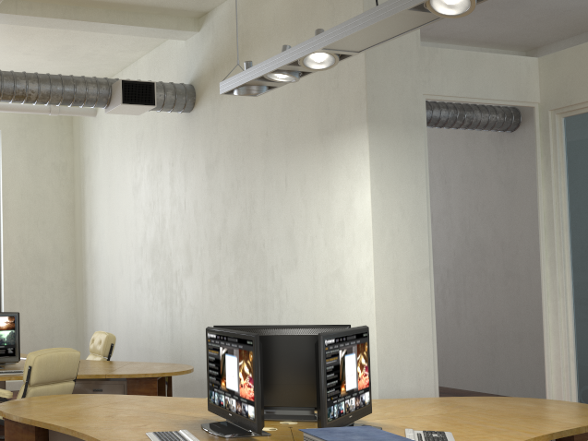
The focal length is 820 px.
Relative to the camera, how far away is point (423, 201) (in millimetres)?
6934

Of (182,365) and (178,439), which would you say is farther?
(182,365)

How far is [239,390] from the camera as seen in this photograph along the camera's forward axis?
14.5 feet

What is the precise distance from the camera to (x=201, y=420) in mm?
4860

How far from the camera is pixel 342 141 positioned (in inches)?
273

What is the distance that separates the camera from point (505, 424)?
4938 millimetres

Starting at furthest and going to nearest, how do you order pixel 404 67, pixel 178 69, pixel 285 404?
pixel 178 69
pixel 404 67
pixel 285 404

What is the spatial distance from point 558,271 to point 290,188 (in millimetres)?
2266

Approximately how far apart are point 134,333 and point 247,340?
21.0 feet

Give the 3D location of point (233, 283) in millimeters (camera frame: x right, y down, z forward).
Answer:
(-600, 635, 8337)

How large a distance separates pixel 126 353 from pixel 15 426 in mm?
5527

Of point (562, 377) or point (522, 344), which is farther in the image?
point (522, 344)

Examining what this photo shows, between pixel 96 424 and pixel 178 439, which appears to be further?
pixel 96 424

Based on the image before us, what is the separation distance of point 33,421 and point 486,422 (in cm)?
260

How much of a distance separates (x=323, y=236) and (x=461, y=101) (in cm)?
154

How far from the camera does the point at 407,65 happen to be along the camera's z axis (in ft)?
22.8

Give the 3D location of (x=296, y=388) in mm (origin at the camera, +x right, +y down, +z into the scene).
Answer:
(14, 997, 4983)

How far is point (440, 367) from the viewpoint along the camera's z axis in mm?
12737

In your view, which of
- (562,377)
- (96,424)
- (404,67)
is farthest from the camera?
(562,377)

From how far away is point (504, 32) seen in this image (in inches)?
419

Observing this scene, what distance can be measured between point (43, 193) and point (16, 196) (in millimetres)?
447

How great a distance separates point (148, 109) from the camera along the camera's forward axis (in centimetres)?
859

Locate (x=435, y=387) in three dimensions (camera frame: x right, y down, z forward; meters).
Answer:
(1.07, 1.31, 6.87)
